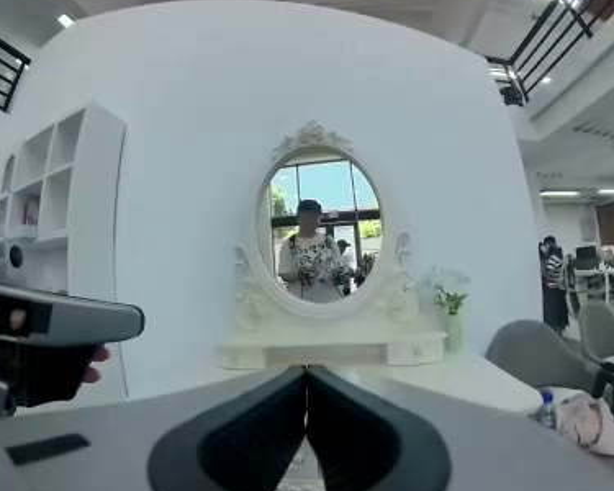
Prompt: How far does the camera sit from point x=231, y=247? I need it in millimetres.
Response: 900 mm

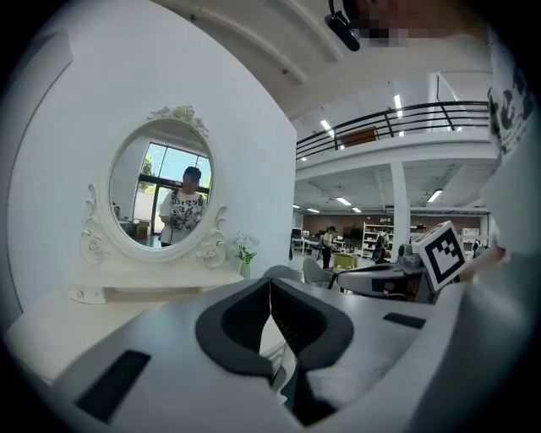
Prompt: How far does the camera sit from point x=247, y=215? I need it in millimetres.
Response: 711 mm

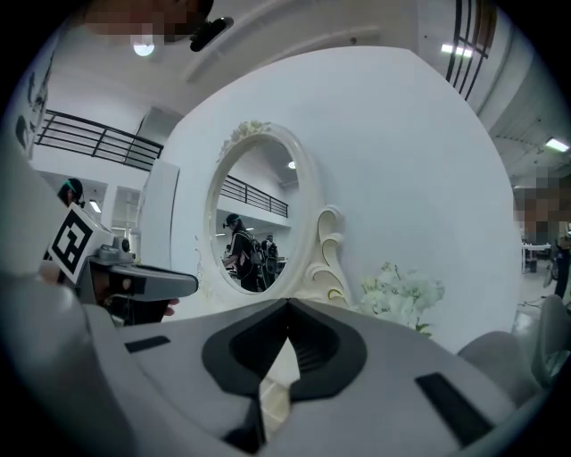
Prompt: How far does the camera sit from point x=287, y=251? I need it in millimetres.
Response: 345 mm

